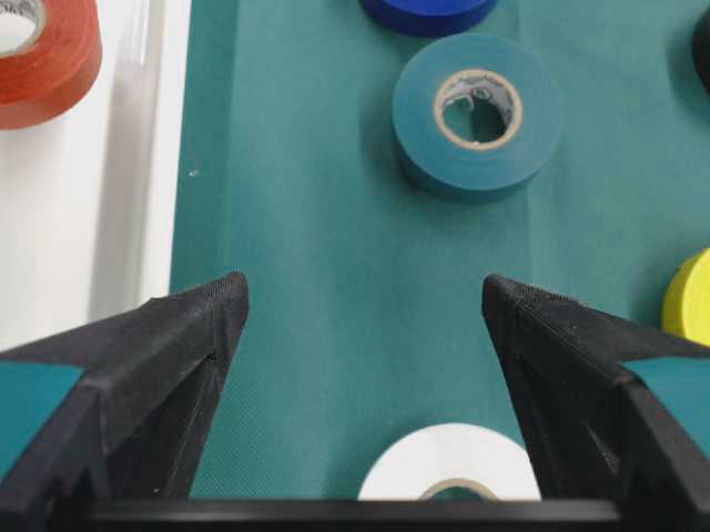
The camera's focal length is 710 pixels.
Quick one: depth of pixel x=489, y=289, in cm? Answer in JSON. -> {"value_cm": 15.8}
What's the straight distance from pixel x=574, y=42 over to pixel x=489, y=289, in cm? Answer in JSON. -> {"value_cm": 21.2}
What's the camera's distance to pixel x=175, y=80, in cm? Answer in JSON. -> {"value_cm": 27.0}
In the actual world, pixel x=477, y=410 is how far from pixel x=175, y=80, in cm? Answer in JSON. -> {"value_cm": 17.5}
